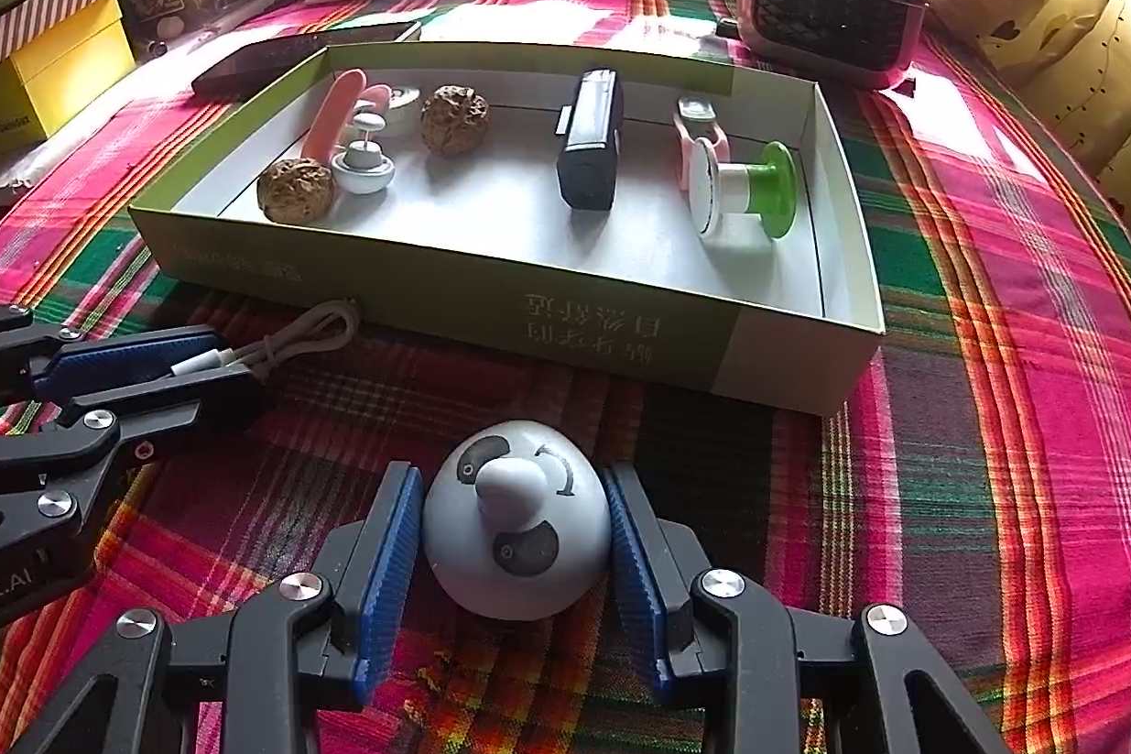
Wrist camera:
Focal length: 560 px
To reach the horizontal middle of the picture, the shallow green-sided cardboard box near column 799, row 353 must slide left.
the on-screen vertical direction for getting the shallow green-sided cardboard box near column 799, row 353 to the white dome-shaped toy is down
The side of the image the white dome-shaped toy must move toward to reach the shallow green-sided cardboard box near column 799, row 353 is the right.
